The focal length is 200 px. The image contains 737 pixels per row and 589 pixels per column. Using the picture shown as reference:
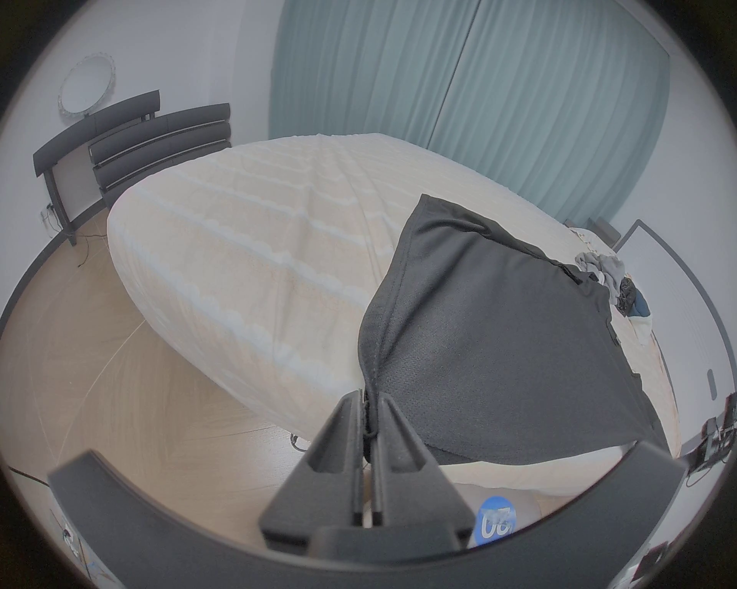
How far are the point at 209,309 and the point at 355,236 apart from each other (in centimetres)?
17.0

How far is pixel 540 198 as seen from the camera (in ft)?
3.768

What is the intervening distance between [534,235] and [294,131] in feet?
7.043

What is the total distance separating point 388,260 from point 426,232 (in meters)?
0.095

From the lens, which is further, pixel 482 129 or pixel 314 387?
pixel 482 129

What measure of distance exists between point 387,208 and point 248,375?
283 mm

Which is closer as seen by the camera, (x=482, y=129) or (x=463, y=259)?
(x=463, y=259)

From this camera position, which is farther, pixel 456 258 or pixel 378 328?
pixel 456 258

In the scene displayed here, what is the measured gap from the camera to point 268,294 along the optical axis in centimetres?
15.7

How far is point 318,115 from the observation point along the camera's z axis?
4.477 ft

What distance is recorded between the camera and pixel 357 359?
0.461ft

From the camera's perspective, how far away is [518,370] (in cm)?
14.7

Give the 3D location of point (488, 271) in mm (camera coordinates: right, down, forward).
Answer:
(167, -31, 249)

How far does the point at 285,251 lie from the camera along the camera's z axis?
19.1cm

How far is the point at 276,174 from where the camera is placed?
30.4cm

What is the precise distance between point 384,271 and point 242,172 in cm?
33.3

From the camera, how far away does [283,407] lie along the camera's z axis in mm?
139

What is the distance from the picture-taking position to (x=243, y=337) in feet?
0.449

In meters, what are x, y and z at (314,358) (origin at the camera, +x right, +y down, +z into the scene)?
(-0.038, 0.046, 0.137)

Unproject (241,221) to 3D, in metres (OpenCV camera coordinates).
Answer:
(-0.151, -0.087, 0.206)

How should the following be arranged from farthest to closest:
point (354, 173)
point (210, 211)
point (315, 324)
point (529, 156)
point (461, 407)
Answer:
point (529, 156), point (354, 173), point (210, 211), point (315, 324), point (461, 407)

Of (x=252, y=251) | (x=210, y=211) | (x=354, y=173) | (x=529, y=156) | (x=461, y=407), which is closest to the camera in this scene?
(x=461, y=407)

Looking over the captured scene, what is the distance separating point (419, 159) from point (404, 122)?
2.968 ft
